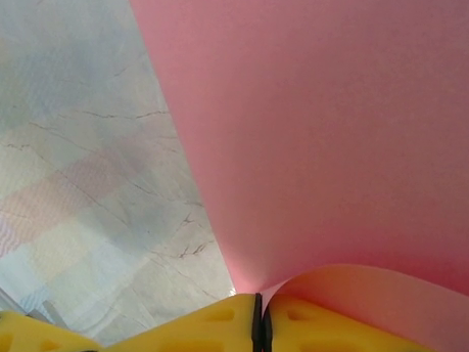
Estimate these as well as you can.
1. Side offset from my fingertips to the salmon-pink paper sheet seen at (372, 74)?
1.5 cm right
